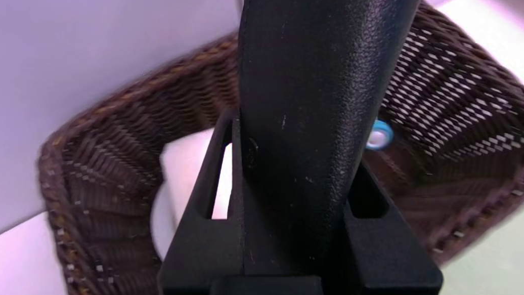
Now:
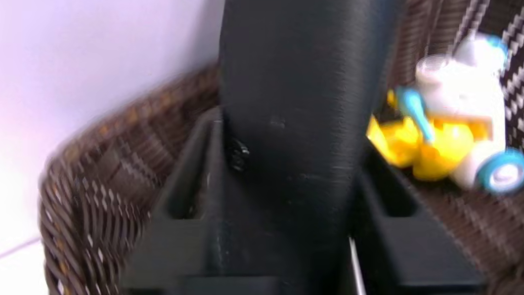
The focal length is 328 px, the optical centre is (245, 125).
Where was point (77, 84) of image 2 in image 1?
[60, 91]
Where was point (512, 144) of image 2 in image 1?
[390, 116]
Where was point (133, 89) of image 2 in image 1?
[103, 92]
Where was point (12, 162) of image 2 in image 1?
[12, 152]
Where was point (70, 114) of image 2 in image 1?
[56, 114]
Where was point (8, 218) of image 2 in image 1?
[7, 199]
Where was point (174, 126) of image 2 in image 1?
[136, 117]
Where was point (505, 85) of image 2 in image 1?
hidden
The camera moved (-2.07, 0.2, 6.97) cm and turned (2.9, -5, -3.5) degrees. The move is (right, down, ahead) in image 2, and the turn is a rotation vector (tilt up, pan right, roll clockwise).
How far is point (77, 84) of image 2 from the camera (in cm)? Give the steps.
Match in image 1: (60, 91)
Lens distortion: small
With the camera's turn undone = (60, 91) rotated by (-2.9, 5, 3.5) degrees = (99, 99)
Parallax in x = 99 − 77 = 22 px
Pixels from centre = 99 − 245 = -146 px
Depth = (focal length × move right − pixels from centre × move ahead) / parallax = (328 × (-2.07) − (-146) × 6.97) / 22 = (-678.96 − (-1017.62)) / 22 = 338.66 / 22 = 15.4 cm
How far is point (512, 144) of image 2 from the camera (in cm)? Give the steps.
Match in image 1: (390, 116)
Lens distortion: small
With the camera's turn undone = (390, 116) rotated by (-2.9, 5, 3.5) degrees = (426, 143)
Parallax in x = 426 − 512 = -86 px
Pixels from centre = 426 − 245 = 181 px
Depth = (focal length × move right − pixels from centre × move ahead) / parallax = (328 × (-2.07) − 181 × 6.97) / (-86) = (-678.96 − 1261.57) / (-86) = -1940.53 / (-86) = 22.6 cm
